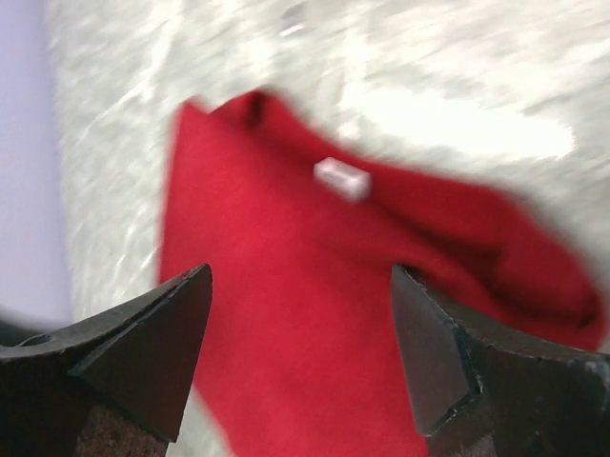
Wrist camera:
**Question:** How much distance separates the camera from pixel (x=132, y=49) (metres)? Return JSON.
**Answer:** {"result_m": 0.345}

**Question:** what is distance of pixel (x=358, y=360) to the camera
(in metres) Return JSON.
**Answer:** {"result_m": 0.165}

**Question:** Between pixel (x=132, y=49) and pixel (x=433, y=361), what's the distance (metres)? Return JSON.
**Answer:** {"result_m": 0.377}

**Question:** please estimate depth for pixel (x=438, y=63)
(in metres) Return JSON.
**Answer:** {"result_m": 0.153}

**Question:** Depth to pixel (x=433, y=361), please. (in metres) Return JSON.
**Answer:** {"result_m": 0.094}

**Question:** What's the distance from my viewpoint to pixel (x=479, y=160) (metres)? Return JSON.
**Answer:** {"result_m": 0.148}

